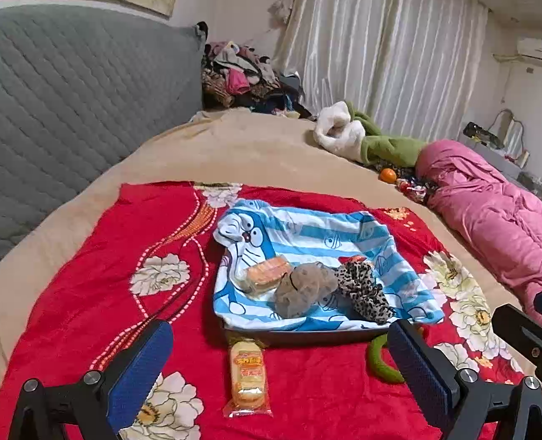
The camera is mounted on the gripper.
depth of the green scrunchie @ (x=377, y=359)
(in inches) About 10.8 in from the camera.
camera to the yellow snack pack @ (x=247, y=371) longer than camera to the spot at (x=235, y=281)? no
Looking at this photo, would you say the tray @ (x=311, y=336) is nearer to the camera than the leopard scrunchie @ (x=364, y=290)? yes
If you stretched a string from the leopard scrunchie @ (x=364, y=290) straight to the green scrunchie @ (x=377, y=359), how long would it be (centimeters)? Roughly 10.9 cm in a straight line.
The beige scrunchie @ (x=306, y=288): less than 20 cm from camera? no
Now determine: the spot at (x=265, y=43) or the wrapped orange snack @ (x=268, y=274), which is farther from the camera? The spot at (x=265, y=43) is further away.
